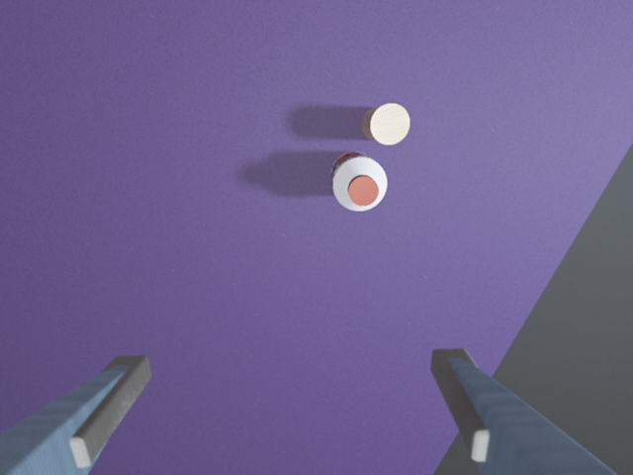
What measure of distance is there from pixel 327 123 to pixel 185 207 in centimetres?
22.5

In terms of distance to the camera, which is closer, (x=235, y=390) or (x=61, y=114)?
(x=61, y=114)

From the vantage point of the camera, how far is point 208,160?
43.3cm

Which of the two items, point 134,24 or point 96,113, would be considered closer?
point 134,24

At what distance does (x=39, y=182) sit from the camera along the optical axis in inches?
17.58

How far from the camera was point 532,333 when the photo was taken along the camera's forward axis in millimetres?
1400

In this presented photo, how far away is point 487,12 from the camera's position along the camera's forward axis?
14.69 inches

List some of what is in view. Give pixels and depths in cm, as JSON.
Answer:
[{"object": "cylinder", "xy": [386, 124], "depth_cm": 33.4}, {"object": "bottle", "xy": [358, 181], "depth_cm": 31.9}]

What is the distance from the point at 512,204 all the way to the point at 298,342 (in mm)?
375

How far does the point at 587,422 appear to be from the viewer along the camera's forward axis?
155.7 cm

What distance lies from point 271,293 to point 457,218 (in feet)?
0.951

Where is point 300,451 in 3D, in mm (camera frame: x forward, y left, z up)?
(606, 30, -397)

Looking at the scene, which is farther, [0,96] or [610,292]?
[610,292]

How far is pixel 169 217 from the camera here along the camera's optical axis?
46.0 centimetres

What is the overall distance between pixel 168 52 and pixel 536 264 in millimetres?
567

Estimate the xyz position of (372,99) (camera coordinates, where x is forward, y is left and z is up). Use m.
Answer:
(0.405, -0.069, 0.171)

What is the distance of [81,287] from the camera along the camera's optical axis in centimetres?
49.9

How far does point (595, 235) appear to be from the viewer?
125.0cm
